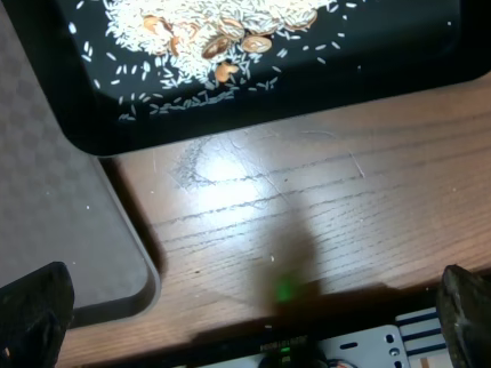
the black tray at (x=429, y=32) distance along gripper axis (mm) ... 179
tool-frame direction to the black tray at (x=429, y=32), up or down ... up
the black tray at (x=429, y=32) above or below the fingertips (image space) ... above
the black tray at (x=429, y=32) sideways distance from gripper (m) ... right 0.115
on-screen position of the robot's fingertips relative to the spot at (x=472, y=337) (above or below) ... above
